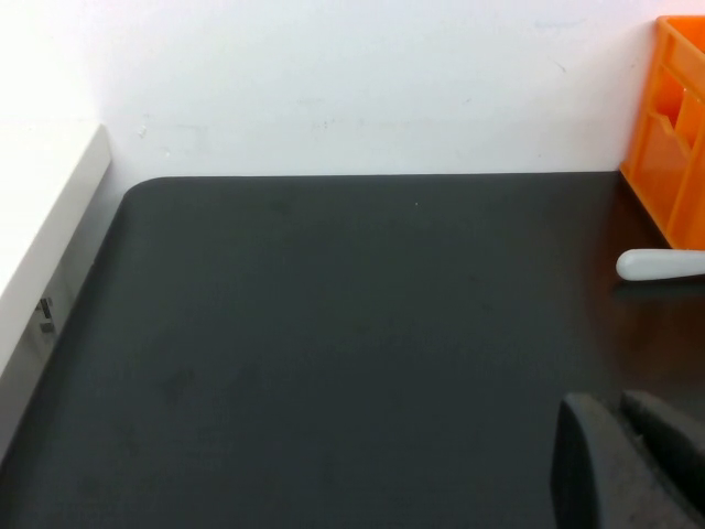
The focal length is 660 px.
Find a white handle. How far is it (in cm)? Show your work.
Location: (637, 265)
Opposite edges: (660, 249), (660, 278)
Size in the image = 278 - 249 = 29 px
Actual size: about 1.9 cm
Distance = focal length * actual size / size in the image = 660 * 1.9 / 29 = 43.2 cm
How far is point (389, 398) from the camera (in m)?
0.373
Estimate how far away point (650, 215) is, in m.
0.517
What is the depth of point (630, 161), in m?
0.553
